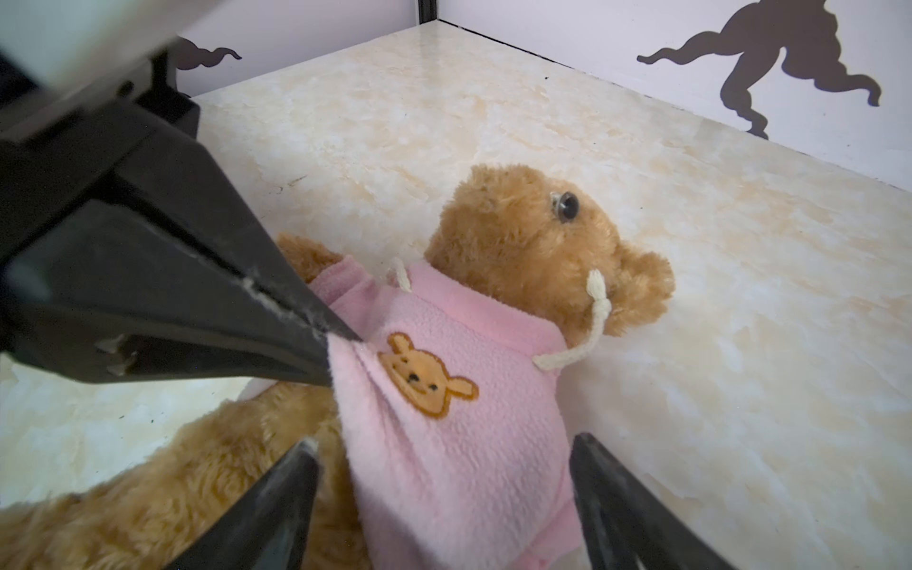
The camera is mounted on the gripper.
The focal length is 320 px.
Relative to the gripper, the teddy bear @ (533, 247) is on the right.
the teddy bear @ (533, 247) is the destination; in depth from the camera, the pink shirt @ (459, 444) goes farther
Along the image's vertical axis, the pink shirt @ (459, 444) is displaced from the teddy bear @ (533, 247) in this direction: down.
